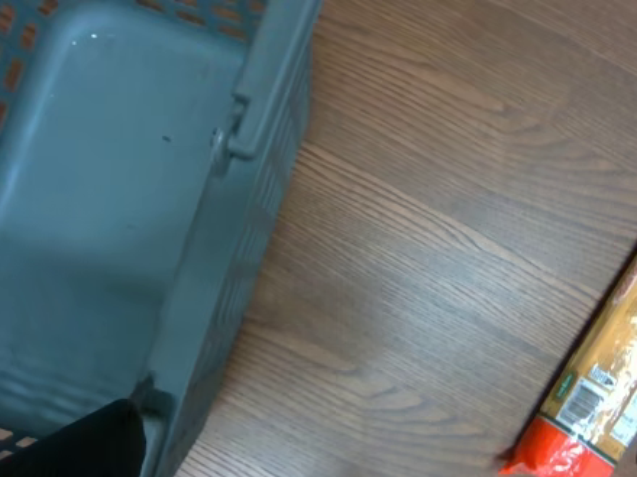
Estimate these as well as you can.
<question>how far do I still have to push forward to be even with the basket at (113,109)
I need it in cm. A rough figure will do.</question>
<answer>36 cm</answer>
<question>To get the tool pointing straight at the basket, which way do I go and by how much, in cm? A rough figure will do.</question>
<answer>left: 24 cm, up: 1 cm</answer>
